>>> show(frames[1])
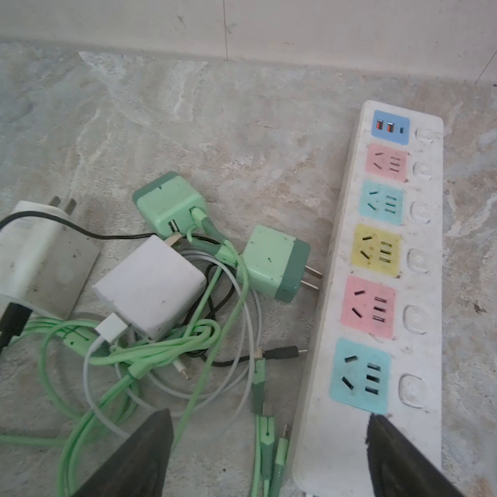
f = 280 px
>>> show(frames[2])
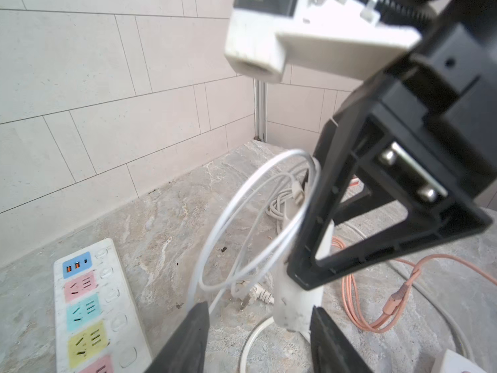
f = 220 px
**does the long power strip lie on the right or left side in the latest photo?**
Left.

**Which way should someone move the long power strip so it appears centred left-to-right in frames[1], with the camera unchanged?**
Left.

